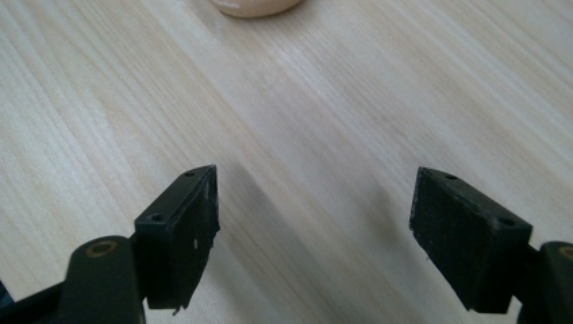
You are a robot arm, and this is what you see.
From this vantage point, how far off is pixel (158,159)?
About 11.9 centimeters.
Camera distance of pixel (237,169)?
About 11.9 centimeters.
Tell me the distance from the viewpoint to pixel (312,303).
About 11.1 centimeters.
